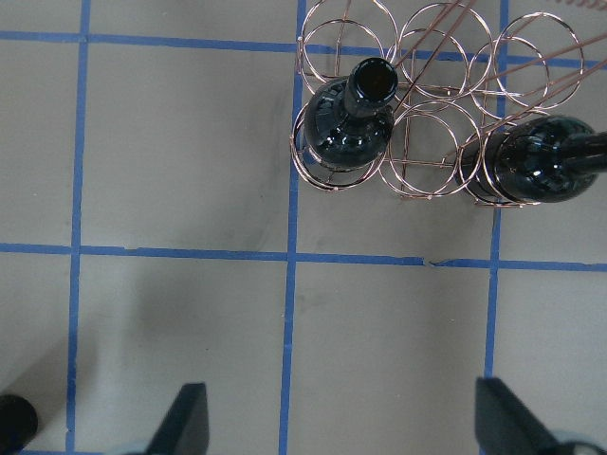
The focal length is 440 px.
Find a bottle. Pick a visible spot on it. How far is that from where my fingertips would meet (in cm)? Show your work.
Where the fingertips would meet: pixel (339, 389), depth: about 16.0 cm
Bottle: pixel (348, 122), depth: about 31.6 cm
Forward = object depth - fingertip depth = 31.6 - 16.0 = 15.6 cm
Right of the fingertips: about 1.7 cm
Down from the fingertips: about -13.4 cm
Straight-line distance = sqrt(forward^2 + right^2 + down^2) = sqrt(15.6^2 + 1.7^2 + (-13.4)^2) = 20.6 cm
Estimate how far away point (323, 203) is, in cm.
50.6
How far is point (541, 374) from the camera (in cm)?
52.2
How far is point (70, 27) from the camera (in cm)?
48.9
